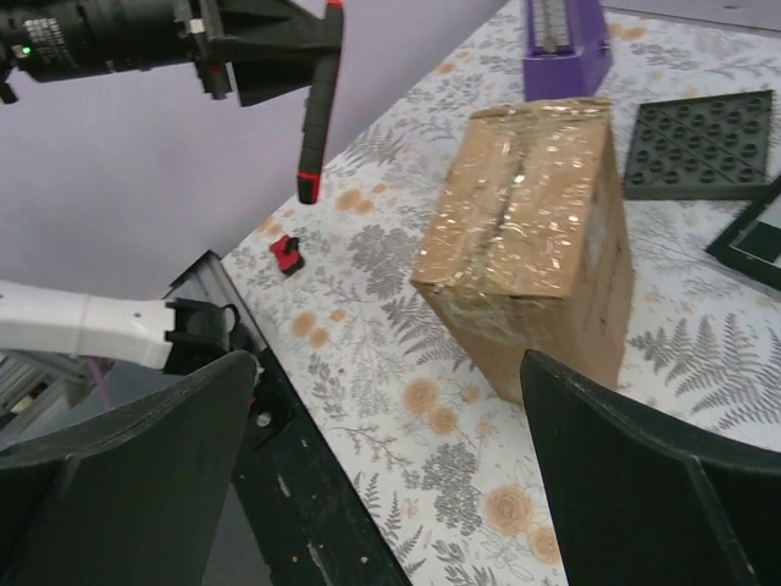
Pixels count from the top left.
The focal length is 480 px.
Relative to the end effector, the red-and-black utility knife at (326, 67) falls on the left.
